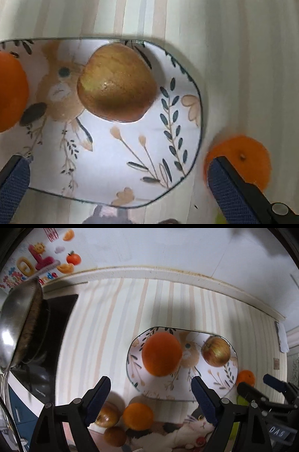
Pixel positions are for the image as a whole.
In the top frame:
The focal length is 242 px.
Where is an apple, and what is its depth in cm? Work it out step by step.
Position in the image: (118, 83)
Edge pixels: (86, 62), (148, 108)
Size in pixels = sqrt((148 - 86)**2 + (108 - 62)**2) = 77 px
Physical size ~ 6.3 cm
Distance from the camera = focal length * physical size / size in pixels = 242 * 6.3 / 77 = 19.8 cm
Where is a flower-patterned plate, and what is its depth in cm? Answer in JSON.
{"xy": [138, 179], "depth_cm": 22.0}
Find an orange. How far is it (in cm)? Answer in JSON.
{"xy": [244, 159], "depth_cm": 17.0}
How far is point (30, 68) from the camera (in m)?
0.27
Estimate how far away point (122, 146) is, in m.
0.23
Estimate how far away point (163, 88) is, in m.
0.23
